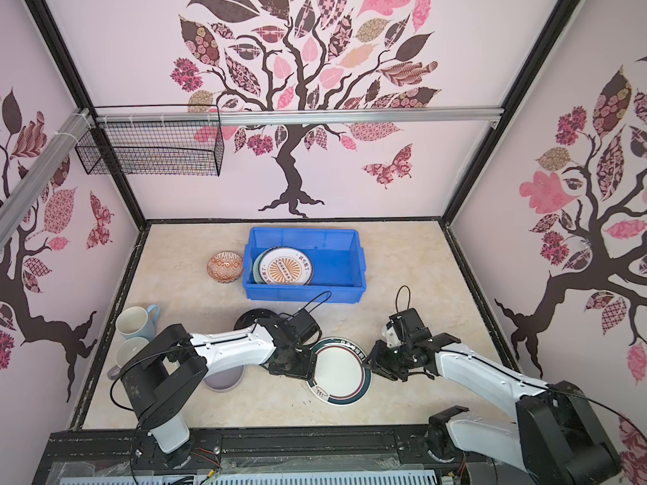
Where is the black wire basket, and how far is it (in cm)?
(111, 148), 99.4 cm
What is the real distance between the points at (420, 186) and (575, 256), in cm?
54.0
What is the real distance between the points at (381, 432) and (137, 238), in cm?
104.2
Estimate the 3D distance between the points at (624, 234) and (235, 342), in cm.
78.2
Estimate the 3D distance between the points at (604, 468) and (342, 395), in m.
0.496
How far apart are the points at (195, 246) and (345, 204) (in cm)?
58.5
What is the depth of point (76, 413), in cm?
85.6
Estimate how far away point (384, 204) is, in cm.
123.3
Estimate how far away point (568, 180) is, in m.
0.759
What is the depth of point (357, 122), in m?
0.989
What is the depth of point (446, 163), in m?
1.131
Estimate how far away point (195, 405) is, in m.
0.829
